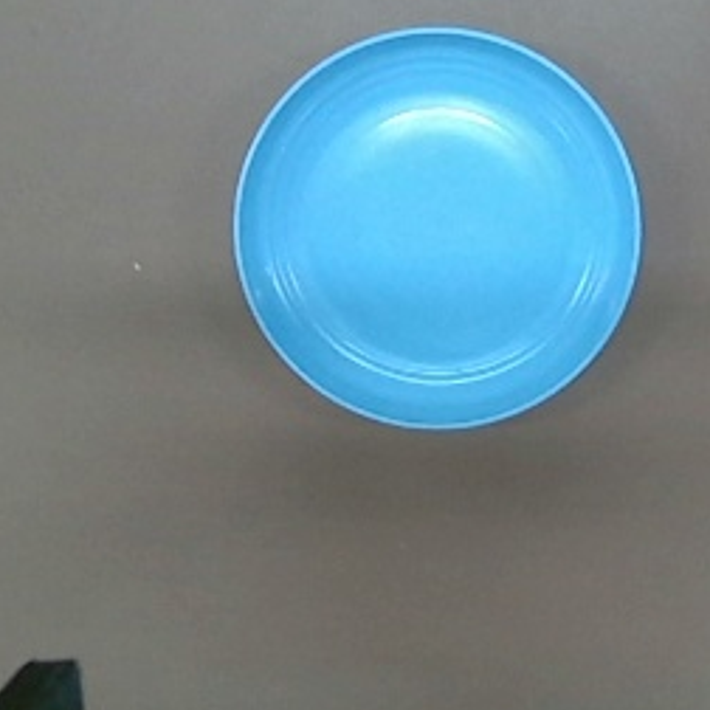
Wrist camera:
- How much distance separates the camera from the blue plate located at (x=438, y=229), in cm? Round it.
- Approximately 55 centimetres.
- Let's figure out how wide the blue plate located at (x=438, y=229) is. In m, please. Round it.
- Approximately 0.20 metres.
